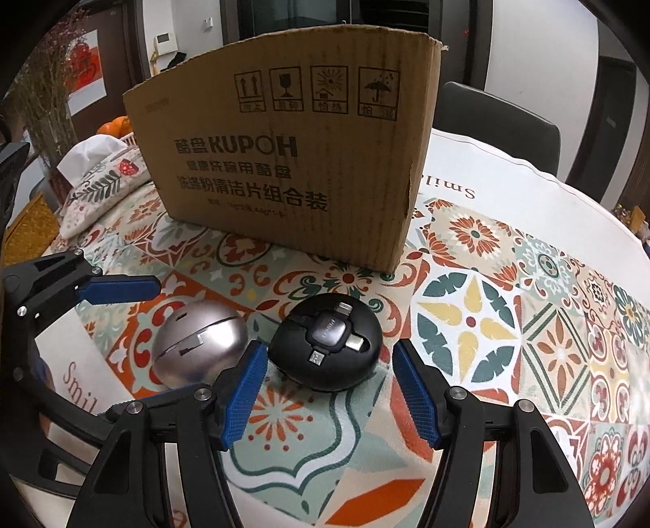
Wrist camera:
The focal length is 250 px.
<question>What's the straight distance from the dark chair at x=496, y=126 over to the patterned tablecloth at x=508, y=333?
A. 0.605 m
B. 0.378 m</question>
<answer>A. 0.605 m</answer>
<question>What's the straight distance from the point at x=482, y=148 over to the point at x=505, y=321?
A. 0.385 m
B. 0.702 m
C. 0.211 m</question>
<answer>A. 0.385 m</answer>
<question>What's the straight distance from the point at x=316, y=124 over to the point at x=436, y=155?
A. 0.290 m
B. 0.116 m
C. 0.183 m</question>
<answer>A. 0.290 m</answer>
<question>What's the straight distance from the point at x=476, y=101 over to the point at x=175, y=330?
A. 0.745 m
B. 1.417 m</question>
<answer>A. 0.745 m</answer>
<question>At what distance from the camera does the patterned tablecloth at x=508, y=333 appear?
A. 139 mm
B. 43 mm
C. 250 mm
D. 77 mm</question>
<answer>A. 139 mm</answer>
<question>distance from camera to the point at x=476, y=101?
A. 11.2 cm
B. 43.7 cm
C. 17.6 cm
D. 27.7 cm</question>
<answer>B. 43.7 cm</answer>
